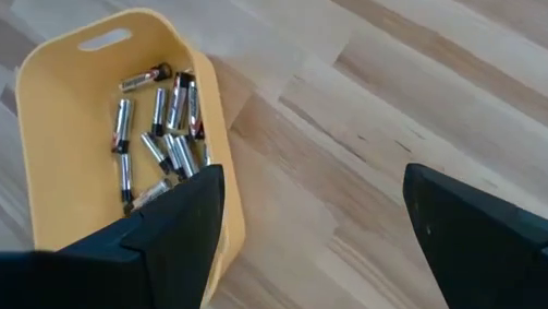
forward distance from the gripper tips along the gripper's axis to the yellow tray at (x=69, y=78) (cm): 19
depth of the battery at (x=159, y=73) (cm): 32
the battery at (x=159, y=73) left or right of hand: left
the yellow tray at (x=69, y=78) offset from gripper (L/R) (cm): left by 19
